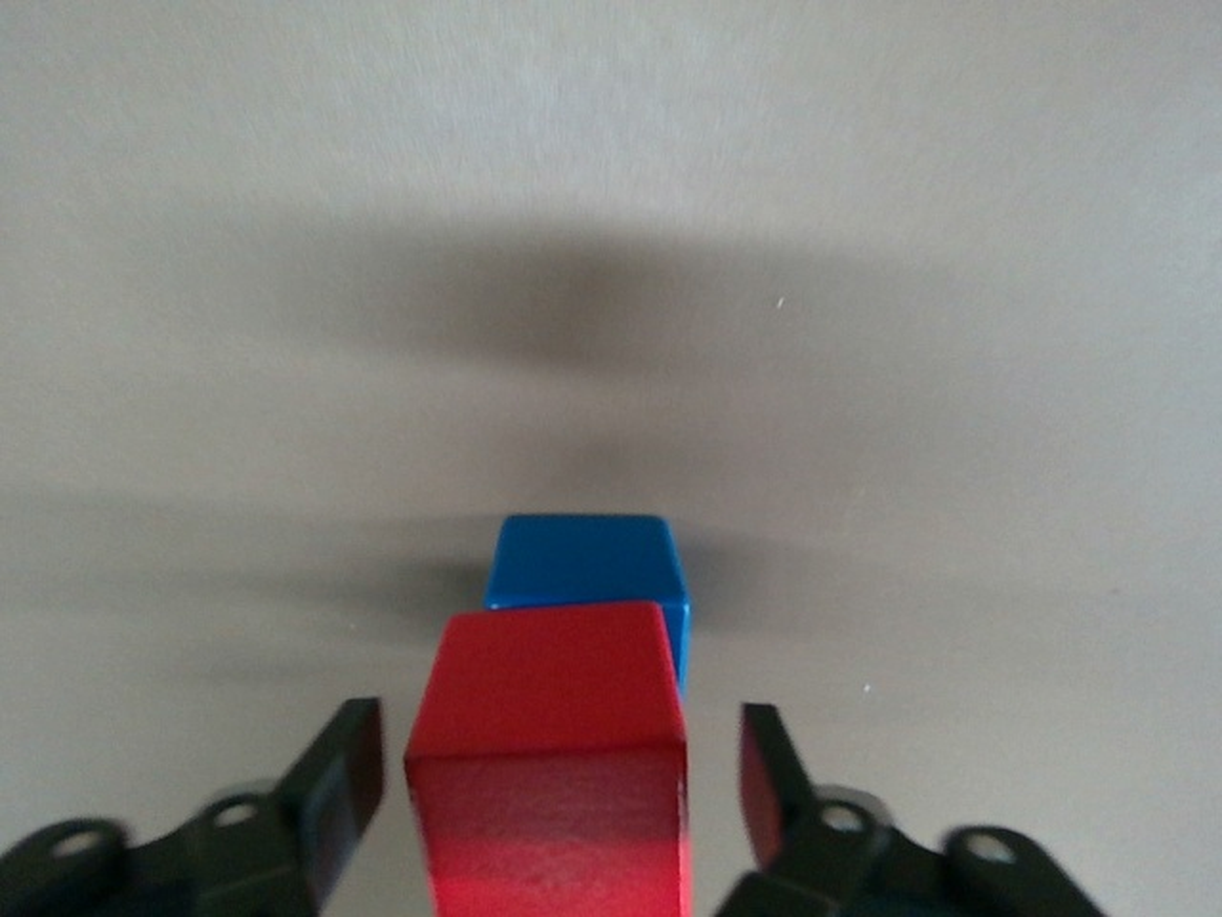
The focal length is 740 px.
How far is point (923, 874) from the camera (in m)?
0.104
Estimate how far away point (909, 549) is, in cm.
22.7
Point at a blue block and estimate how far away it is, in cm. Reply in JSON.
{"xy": [554, 558], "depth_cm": 19.2}
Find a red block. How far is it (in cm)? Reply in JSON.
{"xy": [545, 763], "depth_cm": 12.4}
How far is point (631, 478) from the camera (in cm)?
21.4
